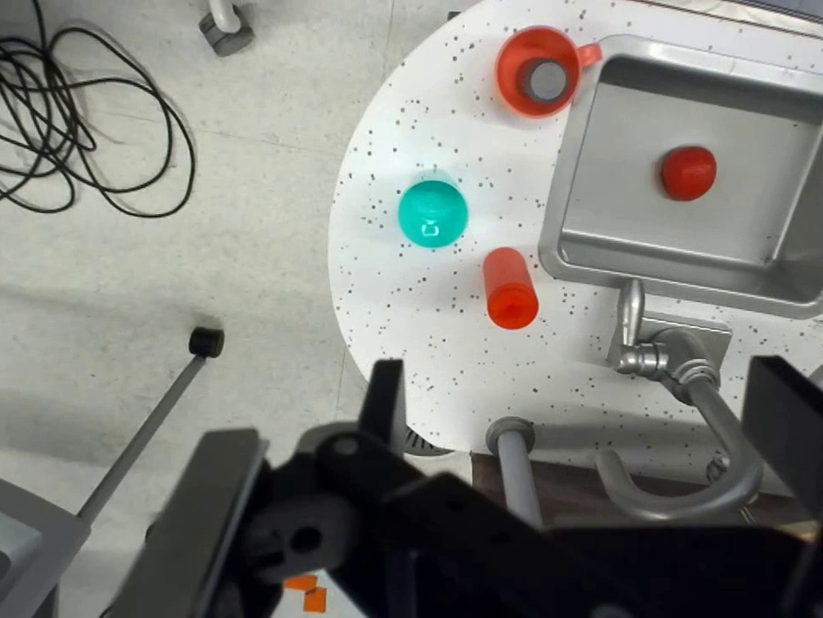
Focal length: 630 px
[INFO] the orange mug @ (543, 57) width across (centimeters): 5.5
